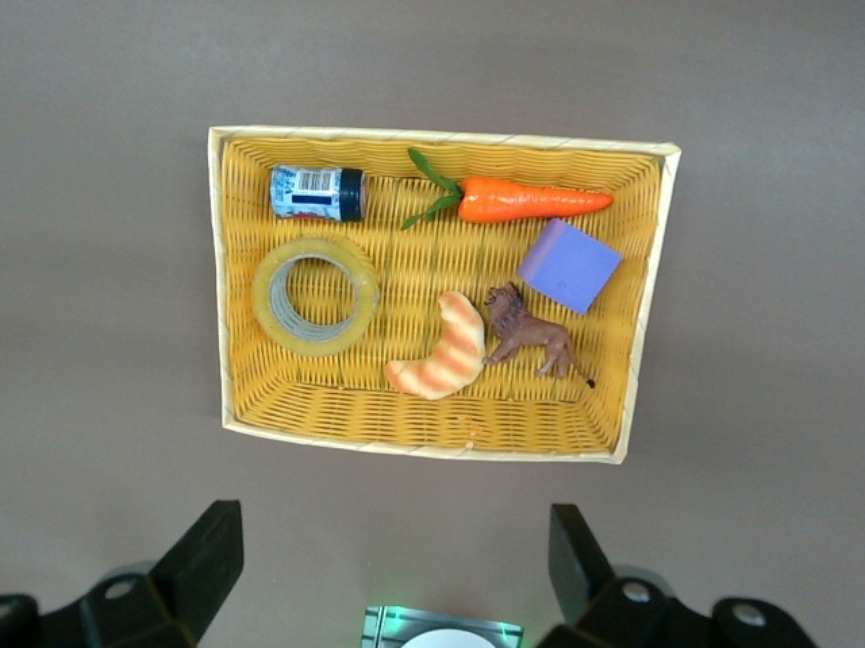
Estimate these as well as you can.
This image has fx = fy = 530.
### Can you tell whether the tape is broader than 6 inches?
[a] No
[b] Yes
[a] No

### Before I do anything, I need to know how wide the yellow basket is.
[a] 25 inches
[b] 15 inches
[b] 15 inches

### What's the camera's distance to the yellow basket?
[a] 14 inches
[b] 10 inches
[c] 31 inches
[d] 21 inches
[d] 21 inches

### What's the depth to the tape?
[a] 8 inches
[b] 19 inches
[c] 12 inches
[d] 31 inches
[b] 19 inches

